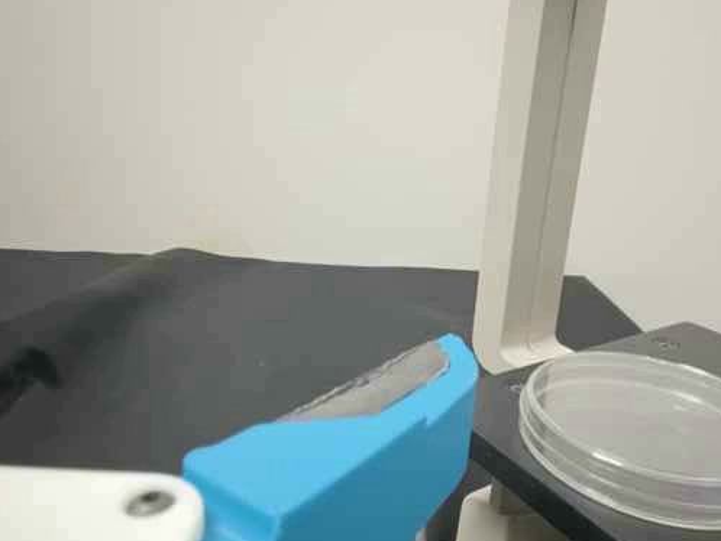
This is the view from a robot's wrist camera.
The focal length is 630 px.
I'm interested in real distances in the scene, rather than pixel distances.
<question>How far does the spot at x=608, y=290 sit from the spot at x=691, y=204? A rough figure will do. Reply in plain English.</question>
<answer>I'd say 17 cm.</answer>
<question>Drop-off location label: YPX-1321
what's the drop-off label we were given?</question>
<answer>The drop-off label is YPX-1321.</answer>
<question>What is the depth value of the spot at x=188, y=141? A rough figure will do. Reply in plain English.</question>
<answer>I'd estimate 100 cm.</answer>
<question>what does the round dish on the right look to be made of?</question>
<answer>Clear plastic or glass</answer>
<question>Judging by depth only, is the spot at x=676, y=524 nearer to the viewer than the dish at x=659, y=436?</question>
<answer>yes</answer>
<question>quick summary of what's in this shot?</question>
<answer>A blue gripper finger with a worn grey pad is in front of a black-covered surface, with a clear round dish on a black platform at right and an off-white upright post behind.</answer>
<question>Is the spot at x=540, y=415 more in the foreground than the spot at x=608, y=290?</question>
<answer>yes</answer>
